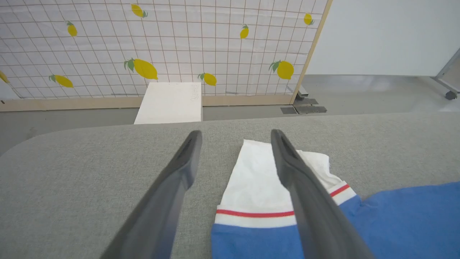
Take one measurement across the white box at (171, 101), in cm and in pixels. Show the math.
Physical span ~ 23.0 cm
Edge pixels: (141, 103), (201, 101)
Span in pixels = sqrt((201 - 141)**2 + (103 - 101)**2) = 60 px
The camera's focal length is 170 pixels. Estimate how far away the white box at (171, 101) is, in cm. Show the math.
Distance from the camera = focal length * physical span / span in pixels = 170 * 23.0 / 60 = 65.2 cm
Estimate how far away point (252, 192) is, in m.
0.209
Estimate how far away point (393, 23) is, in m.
0.861
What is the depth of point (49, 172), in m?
0.221
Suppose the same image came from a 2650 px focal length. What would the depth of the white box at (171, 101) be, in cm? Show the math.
Distance from the camera = focal length * physical span / span in pixels = 2650 * 23.0 / 60 = 1015.8 cm
